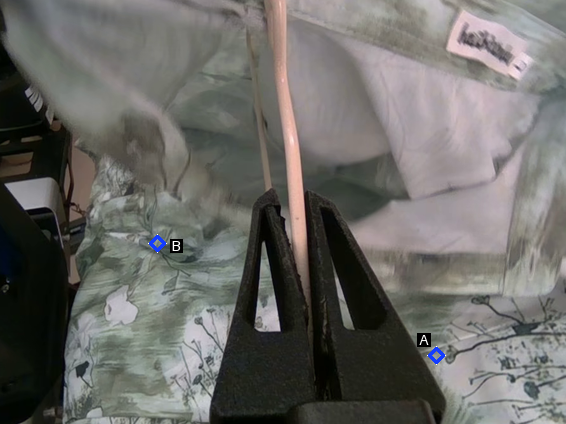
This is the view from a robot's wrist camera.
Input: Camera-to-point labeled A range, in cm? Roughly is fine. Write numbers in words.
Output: twenty-six centimetres
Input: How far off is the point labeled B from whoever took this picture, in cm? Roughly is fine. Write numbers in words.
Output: forty centimetres
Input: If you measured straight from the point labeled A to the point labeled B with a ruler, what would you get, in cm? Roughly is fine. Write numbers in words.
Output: twenty-seven centimetres
